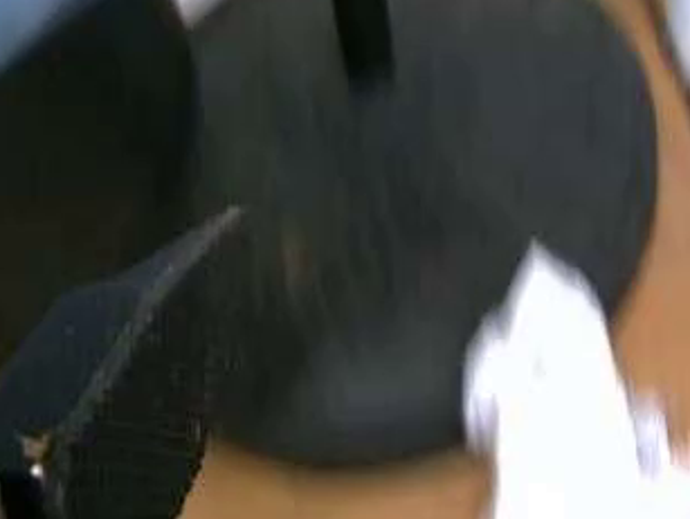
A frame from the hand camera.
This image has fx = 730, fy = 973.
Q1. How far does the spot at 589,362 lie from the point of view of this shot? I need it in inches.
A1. 14.4 in

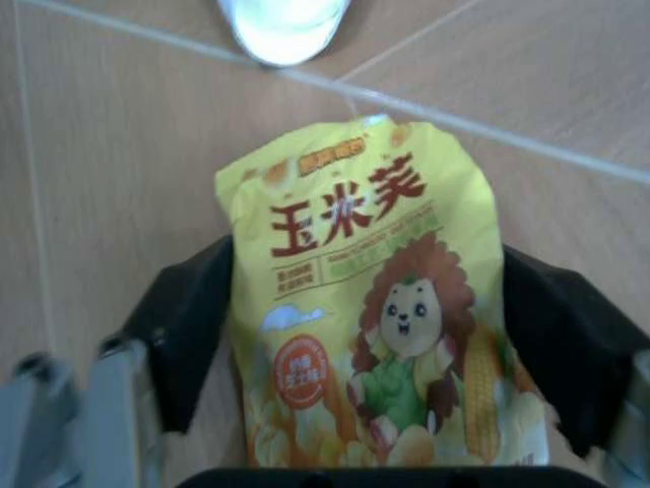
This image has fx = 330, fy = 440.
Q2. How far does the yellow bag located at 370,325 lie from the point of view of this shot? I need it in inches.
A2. 4.4 in

